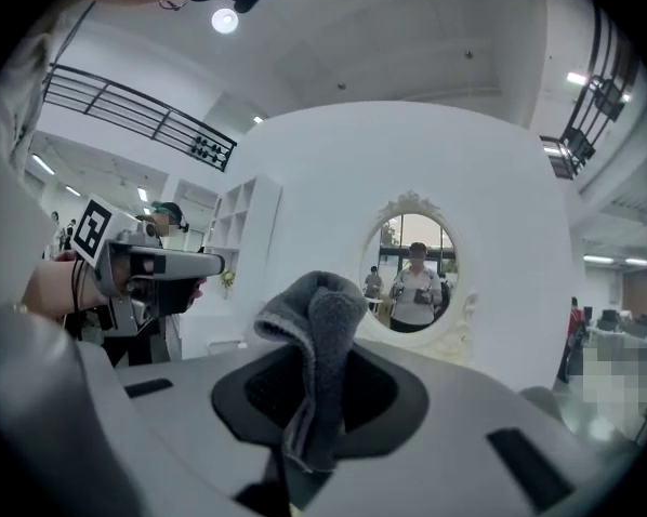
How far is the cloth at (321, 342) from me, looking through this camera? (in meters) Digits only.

0.086

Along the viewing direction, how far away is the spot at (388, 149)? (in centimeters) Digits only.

85.4

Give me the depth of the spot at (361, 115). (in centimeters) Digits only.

106.7

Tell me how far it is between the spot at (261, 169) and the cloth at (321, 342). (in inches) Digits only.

90.8

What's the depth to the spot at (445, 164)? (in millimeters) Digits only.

646

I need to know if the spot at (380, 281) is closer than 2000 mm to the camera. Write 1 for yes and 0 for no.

1

